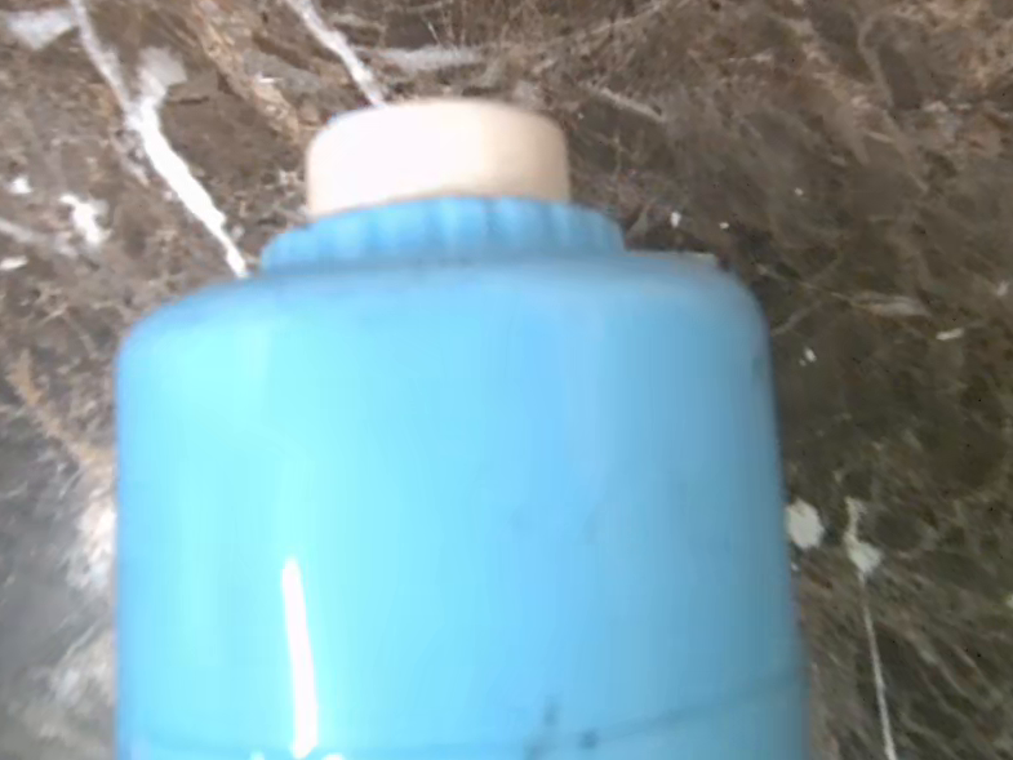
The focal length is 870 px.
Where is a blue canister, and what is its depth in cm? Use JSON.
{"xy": [356, 463], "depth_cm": 6.3}
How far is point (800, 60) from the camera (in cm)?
17.3
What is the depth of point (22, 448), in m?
0.181
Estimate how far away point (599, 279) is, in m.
0.067
